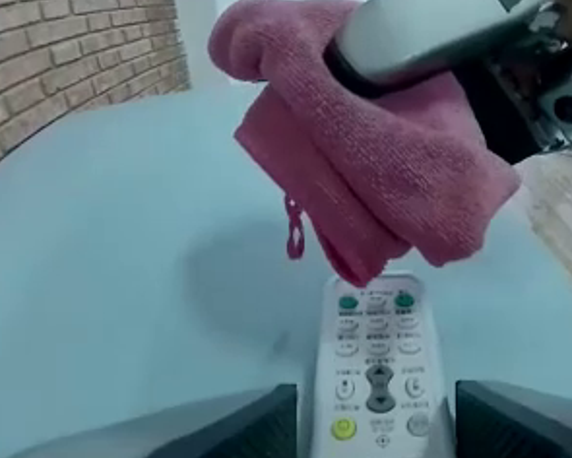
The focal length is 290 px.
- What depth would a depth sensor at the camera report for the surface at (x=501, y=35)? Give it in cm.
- 6.9 cm
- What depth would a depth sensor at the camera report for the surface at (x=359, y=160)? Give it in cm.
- 7.5 cm
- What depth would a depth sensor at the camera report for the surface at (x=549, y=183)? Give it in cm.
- 134.5 cm
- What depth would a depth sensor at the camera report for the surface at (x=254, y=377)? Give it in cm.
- 12.4 cm
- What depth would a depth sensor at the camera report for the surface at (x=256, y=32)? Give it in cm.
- 8.7 cm
